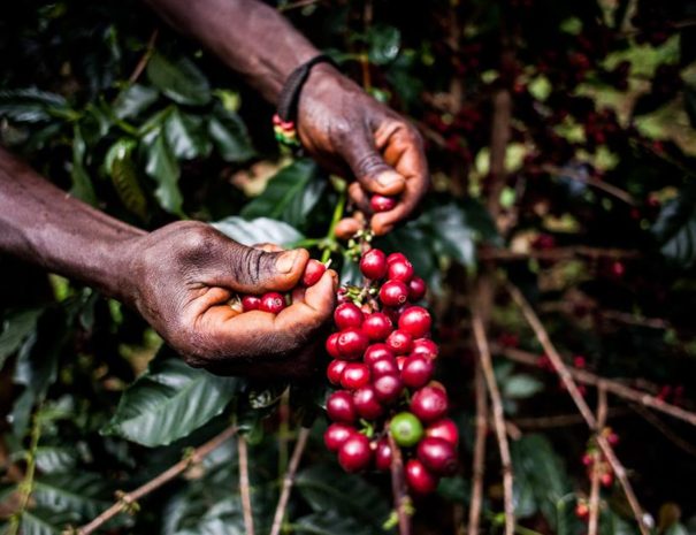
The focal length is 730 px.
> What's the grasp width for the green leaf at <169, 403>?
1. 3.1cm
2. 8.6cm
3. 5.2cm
3
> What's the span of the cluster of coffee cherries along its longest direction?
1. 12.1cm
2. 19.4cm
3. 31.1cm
1
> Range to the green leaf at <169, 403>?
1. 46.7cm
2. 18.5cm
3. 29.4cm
1
